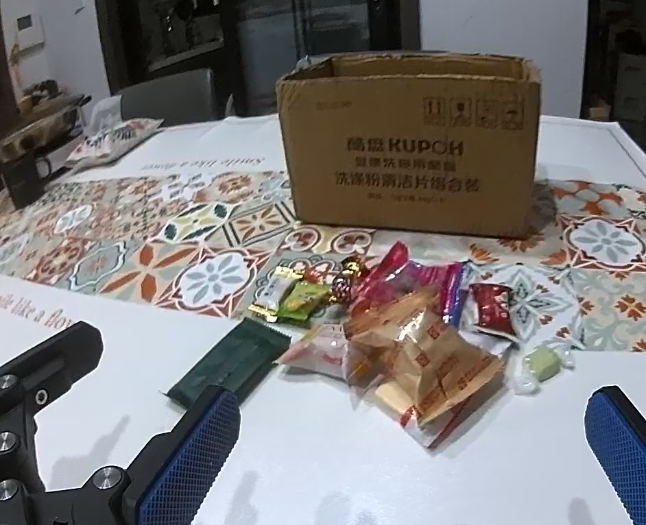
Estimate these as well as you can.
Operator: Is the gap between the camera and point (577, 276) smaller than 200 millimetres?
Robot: no
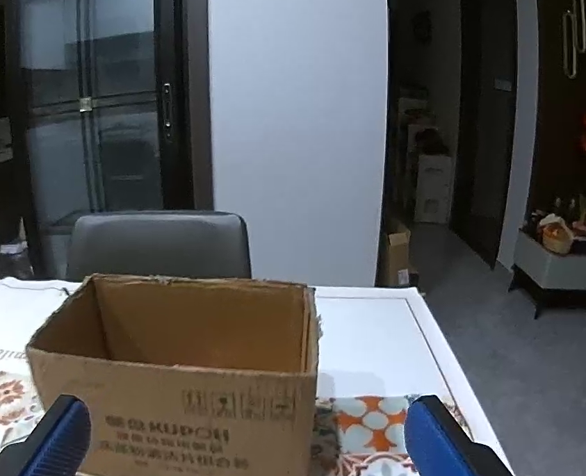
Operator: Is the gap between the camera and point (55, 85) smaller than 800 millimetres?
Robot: no
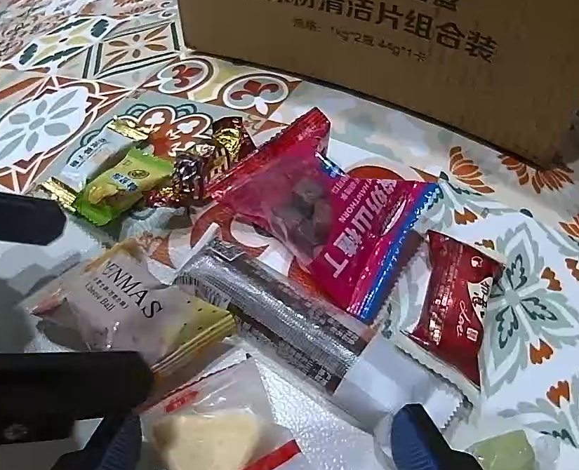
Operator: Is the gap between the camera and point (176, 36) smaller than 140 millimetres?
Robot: no
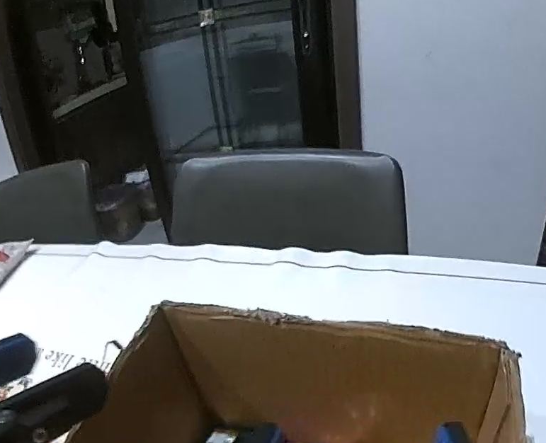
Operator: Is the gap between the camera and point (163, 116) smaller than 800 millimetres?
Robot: no
